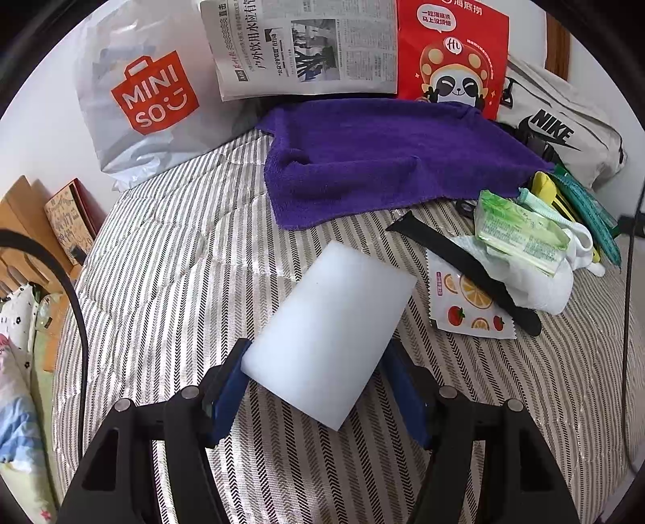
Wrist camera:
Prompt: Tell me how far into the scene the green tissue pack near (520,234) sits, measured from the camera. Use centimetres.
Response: Close to 11.9 centimetres.

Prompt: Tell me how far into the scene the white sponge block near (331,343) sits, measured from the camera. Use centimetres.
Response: Close to 9.0 centimetres.

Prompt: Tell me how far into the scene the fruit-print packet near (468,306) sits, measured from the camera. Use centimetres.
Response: Close to 13.1 centimetres.

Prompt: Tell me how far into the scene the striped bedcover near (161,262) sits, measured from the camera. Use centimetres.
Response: Close to 17.0 centimetres.

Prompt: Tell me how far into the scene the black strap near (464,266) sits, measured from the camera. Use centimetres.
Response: Close to 14.4 centimetres.

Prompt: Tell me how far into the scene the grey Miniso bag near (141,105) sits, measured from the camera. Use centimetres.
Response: Close to 16.9 centimetres.

